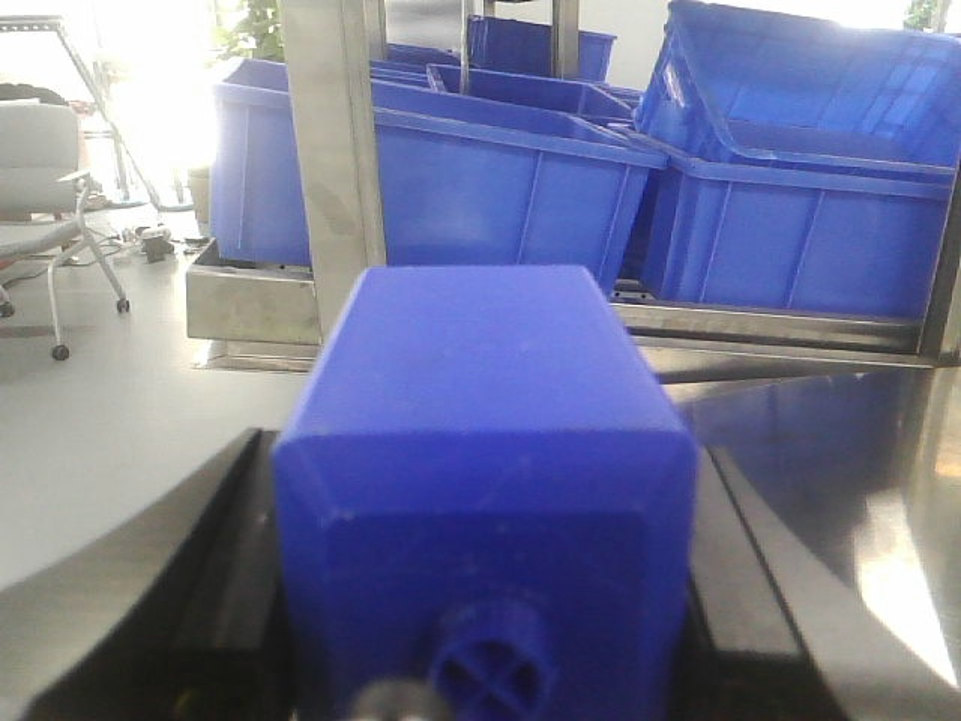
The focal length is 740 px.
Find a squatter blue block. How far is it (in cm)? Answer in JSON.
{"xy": [487, 376], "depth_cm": 8.7}
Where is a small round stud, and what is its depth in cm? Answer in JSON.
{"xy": [487, 676], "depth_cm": 7.5}
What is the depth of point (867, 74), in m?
0.941
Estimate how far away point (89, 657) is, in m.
0.062
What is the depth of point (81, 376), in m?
2.760
